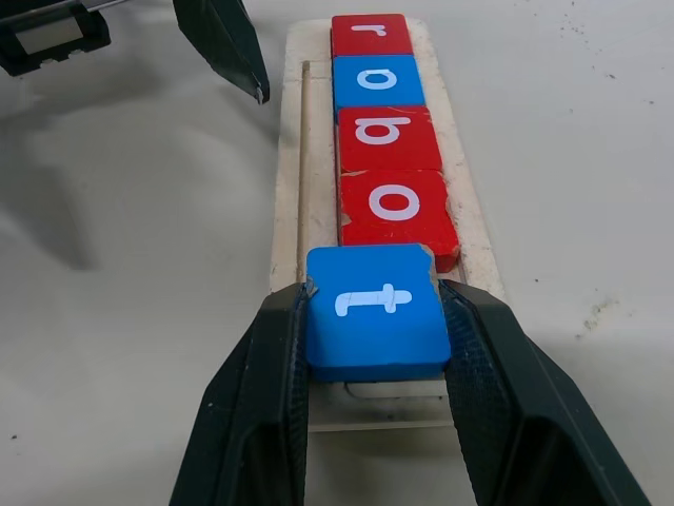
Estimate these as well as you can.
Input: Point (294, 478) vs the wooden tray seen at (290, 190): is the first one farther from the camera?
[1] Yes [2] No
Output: 2
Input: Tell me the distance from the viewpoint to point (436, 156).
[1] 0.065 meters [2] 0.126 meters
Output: 2
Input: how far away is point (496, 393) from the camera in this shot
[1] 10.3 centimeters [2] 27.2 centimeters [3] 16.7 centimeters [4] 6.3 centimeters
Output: 4
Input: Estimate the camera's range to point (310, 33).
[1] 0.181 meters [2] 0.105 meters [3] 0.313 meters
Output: 1
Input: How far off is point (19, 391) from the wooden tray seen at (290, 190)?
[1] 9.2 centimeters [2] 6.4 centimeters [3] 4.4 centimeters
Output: 1
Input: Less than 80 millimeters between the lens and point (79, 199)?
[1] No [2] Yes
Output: 1
